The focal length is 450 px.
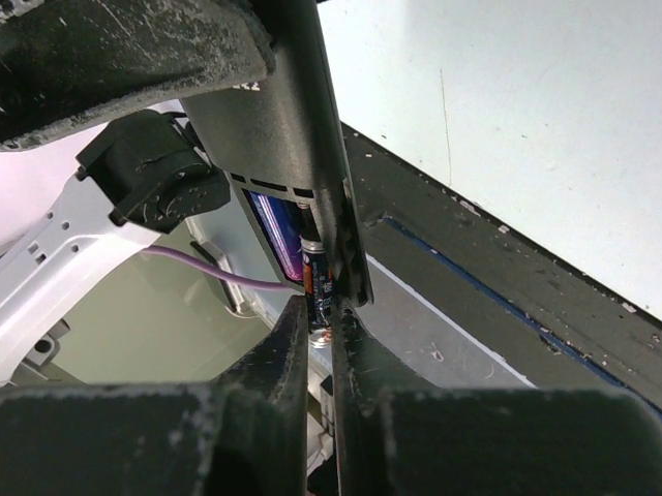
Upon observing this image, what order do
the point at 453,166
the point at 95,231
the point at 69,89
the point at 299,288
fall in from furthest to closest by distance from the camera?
the point at 95,231
the point at 453,166
the point at 299,288
the point at 69,89

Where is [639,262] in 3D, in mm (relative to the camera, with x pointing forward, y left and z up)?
(218, -151, -7)

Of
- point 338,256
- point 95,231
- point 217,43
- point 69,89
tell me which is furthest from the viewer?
point 95,231

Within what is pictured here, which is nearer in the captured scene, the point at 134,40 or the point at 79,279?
the point at 134,40

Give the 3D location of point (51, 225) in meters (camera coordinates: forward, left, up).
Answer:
(0.322, 0.206, 0.016)

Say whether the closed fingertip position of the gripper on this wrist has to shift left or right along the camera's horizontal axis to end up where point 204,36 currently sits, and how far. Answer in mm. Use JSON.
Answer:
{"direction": "left", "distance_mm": 17}

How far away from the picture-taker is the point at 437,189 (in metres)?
0.294

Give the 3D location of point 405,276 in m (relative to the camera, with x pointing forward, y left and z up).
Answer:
(0.377, -0.063, -0.024)

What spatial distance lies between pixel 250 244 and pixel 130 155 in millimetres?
349

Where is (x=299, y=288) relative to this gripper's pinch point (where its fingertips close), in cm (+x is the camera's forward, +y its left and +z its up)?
(0.1, 0.8, 0.4)

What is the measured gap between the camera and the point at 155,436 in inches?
1.23

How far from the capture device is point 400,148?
0.298m

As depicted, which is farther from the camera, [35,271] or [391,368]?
[35,271]

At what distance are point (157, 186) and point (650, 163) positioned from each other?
28.4cm

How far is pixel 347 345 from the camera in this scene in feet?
0.313

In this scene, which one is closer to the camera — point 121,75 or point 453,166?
point 121,75

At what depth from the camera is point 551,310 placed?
0.915 feet

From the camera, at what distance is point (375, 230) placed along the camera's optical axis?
0.372m

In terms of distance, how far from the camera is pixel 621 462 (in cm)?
3.1

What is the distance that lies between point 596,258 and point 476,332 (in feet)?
0.433

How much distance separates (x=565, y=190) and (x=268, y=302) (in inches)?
23.25

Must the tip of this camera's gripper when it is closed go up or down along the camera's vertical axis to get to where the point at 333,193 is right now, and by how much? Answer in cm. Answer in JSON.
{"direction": "up", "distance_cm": 3.1}

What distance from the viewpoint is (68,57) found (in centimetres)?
8.8

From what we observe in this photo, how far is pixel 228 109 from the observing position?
9.4 cm

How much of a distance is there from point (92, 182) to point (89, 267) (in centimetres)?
6.3

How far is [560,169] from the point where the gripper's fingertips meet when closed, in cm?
14.7

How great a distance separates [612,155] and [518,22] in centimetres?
7.2
